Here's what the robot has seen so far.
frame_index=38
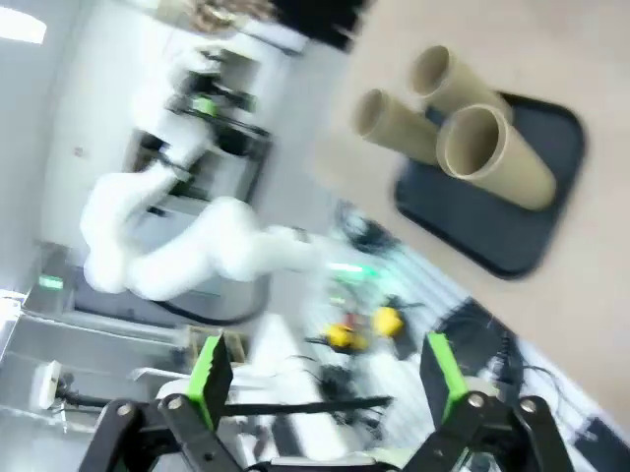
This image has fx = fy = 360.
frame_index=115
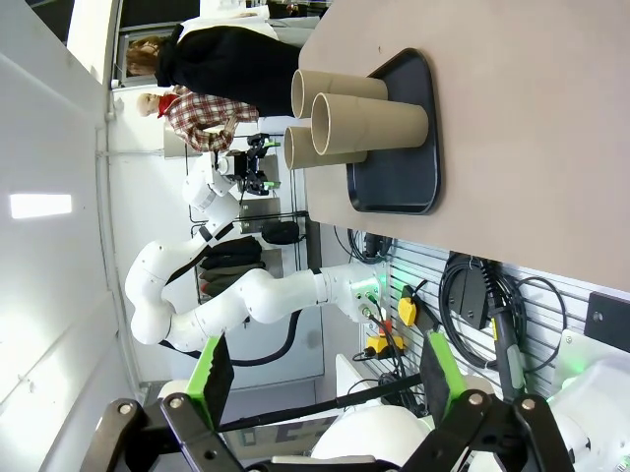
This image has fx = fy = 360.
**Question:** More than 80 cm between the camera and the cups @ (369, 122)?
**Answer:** no

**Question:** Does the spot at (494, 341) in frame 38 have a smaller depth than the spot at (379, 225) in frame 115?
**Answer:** yes

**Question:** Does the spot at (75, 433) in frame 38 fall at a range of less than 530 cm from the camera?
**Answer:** yes

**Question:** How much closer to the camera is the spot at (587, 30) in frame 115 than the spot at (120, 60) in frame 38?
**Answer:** 296.5 cm

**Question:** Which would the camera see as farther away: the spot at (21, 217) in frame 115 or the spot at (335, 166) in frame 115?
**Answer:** the spot at (21, 217) in frame 115

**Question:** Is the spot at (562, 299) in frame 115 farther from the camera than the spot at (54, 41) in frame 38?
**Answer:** no

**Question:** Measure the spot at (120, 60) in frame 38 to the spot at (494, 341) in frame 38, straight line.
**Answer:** 424.4 cm

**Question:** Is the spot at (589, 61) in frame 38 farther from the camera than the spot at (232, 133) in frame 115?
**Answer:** no

